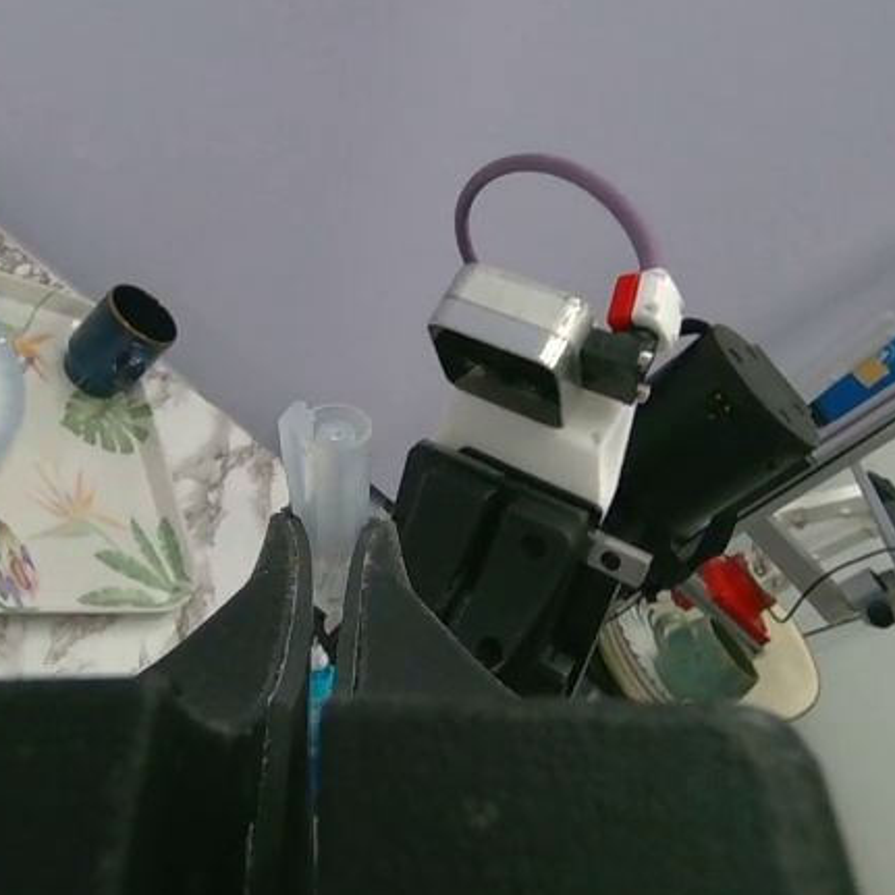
After a horizontal flip of the picture, which one should I tell a viewer is the leftmost, the dark cup or the translucent pen cap at (x=322, y=439)?
Answer:
the translucent pen cap
If this photo were flipped top-to-bottom, on which side of centre would the dark cup be: left or right?
Answer:
left
When painting this scene from back to front, would the translucent pen cap at (x=322, y=439) be painted after the dark cup?
Answer:
yes
